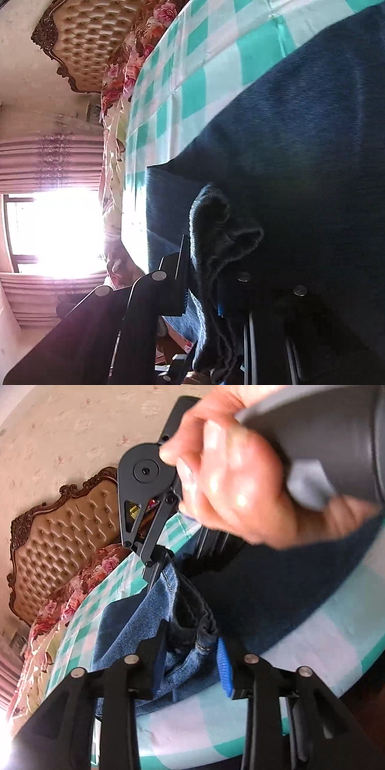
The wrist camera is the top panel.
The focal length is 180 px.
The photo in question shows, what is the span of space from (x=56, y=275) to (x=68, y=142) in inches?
71.35

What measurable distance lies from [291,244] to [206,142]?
106 millimetres

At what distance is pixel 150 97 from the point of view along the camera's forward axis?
38.1 centimetres

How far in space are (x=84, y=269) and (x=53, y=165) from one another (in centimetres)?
146.5

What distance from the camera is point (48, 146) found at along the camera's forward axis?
1872 mm

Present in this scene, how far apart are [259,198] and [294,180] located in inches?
1.10

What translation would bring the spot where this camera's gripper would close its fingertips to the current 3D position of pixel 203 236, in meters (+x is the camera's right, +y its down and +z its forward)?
(0.000, -0.016, -0.033)

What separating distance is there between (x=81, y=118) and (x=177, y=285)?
9.491 ft

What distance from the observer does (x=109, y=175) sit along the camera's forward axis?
2.861ft

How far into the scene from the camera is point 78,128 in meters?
2.144

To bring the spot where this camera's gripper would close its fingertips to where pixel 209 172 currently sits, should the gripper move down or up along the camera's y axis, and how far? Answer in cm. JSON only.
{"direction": "up", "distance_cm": 5.7}

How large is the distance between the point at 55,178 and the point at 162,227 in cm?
252.0

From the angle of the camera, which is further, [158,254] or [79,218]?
[79,218]

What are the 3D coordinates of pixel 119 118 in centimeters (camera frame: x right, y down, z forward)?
(-31.2, -31.6, 69.1)

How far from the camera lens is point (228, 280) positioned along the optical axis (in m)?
0.078

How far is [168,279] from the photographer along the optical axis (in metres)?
0.080

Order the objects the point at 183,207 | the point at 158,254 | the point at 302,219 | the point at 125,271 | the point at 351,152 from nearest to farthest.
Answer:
the point at 351,152, the point at 302,219, the point at 183,207, the point at 158,254, the point at 125,271

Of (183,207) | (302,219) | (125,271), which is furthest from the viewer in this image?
(125,271)

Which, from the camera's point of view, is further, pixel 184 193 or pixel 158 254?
pixel 158 254

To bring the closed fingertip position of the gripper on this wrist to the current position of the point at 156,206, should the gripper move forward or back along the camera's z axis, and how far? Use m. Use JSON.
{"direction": "forward", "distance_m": 0.061}

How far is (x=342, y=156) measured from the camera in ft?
0.212

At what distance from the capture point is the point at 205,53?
180mm

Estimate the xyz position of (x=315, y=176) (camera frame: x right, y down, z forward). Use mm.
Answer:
(63, -9, 79)

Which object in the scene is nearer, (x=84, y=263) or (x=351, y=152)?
(x=351, y=152)

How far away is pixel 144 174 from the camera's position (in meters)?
0.379

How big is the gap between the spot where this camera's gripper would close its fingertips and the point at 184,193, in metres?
0.050

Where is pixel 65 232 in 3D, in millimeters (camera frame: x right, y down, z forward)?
(-1688, 509, 1962)
